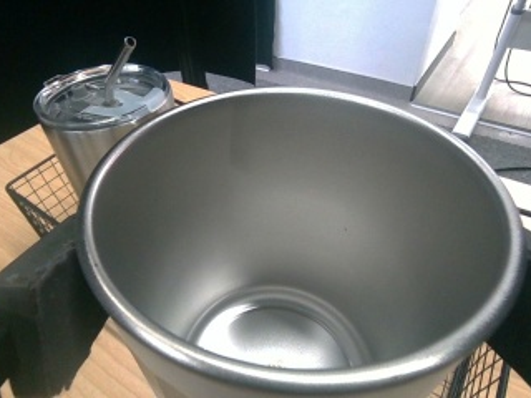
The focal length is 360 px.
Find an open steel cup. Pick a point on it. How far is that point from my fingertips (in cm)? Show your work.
Where the fingertips would meet: at (278, 219), depth ≈ 11.2 cm
Open steel cup: at (297, 249), depth ≈ 13.2 cm
Ahead = object depth − fingertip depth = 13.2 − 11.2 = 2.0 cm
Right of the fingertips ≈ 0.9 cm
Down from the fingertips ≈ 1.2 cm
Total distance = √(ahead² + right² + down²) = √(2.0² + 0.9² + 1.2²) = 2.5 cm
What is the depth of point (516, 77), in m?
1.887
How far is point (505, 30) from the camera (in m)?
1.455
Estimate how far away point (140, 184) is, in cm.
9.0
